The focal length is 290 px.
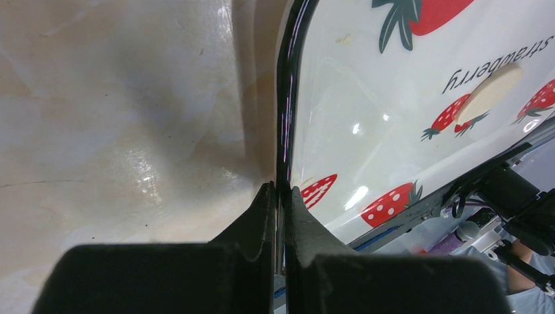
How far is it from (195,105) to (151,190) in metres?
0.042

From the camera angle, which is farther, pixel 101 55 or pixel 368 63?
pixel 368 63

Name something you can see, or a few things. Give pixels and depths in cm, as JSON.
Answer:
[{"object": "round dumpling wrapper", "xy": [492, 93], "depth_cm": 22.2}]

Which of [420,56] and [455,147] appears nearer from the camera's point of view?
[420,56]

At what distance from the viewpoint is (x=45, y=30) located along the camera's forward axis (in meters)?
0.064

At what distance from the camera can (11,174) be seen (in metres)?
0.083

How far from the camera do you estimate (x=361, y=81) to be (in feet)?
0.428

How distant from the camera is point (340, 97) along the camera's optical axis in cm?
13.2

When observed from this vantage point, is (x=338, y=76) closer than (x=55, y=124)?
No

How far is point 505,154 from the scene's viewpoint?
44.7 centimetres

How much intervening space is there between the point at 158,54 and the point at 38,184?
2.18 inches

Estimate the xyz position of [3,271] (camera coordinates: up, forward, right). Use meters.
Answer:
(-0.042, 0.107, -0.101)

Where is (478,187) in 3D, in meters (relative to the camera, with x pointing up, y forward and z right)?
(-0.047, 0.442, 0.307)

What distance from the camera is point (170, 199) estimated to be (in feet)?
0.414

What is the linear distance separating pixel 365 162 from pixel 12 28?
18.0 cm

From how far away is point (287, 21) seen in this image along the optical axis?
9.2cm

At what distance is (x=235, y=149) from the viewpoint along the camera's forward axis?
0.407ft
